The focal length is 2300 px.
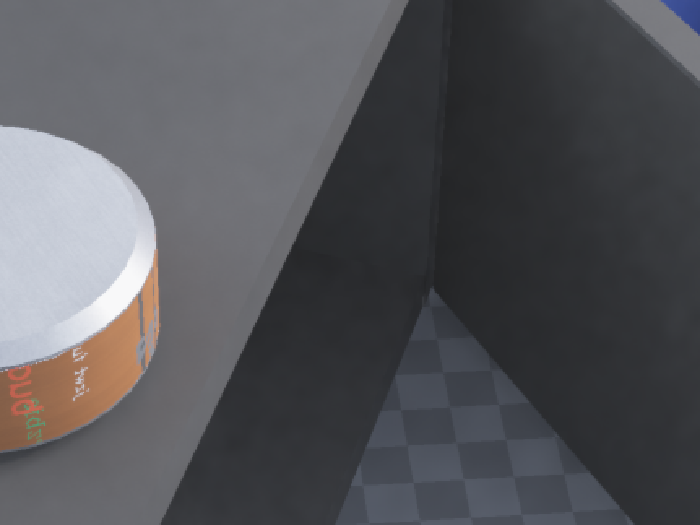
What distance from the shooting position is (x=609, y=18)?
665mm

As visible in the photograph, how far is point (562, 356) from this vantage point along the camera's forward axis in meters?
0.759

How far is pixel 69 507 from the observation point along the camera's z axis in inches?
20.24

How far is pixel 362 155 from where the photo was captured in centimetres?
79.2

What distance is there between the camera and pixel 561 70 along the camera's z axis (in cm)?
69.9

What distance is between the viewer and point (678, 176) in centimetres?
65.9

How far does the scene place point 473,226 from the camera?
30.98 inches
